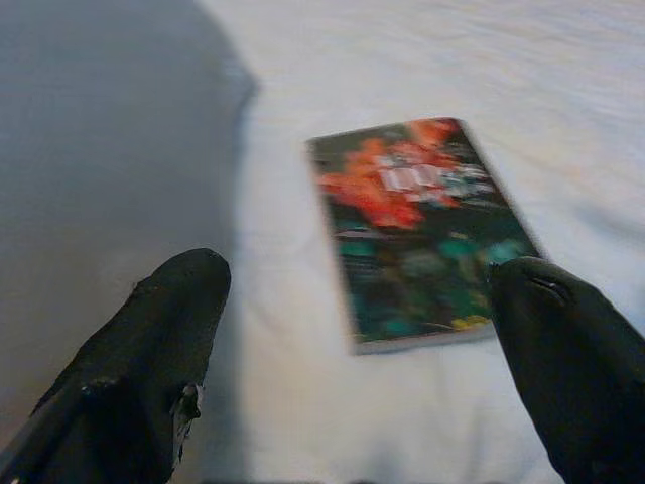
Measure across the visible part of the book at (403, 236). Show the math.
Real size: about 13.9 cm
Edge pixels: (336, 252), (512, 211)
Size in the image = sqrt((512 - 336)^2 + (252 - 211)^2) = 181 px
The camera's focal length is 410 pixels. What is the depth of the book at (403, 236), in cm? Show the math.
Distance from the camera = focal length * real size / size in the image = 410 * 13.9 / 181 = 31.5 cm
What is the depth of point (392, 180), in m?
0.337
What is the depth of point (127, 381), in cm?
6.0
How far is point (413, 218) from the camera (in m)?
0.313
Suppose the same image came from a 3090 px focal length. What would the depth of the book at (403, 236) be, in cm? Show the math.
Distance from the camera = focal length * real size / size in the image = 3090 * 13.9 / 181 = 237.3 cm
